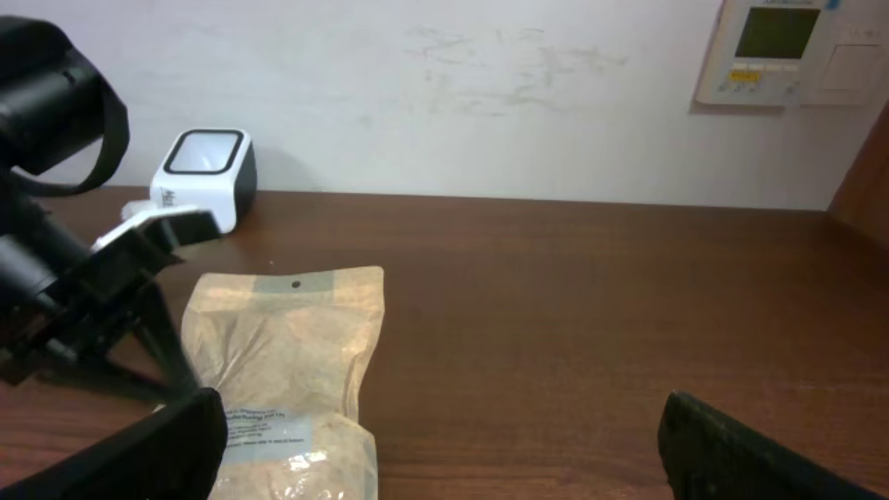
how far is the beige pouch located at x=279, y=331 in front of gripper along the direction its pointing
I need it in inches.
8.2
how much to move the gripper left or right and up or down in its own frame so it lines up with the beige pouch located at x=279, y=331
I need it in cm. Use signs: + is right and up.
-12.1, -12.5
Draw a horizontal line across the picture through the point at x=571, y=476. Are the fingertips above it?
yes
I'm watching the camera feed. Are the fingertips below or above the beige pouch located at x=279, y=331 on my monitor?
below
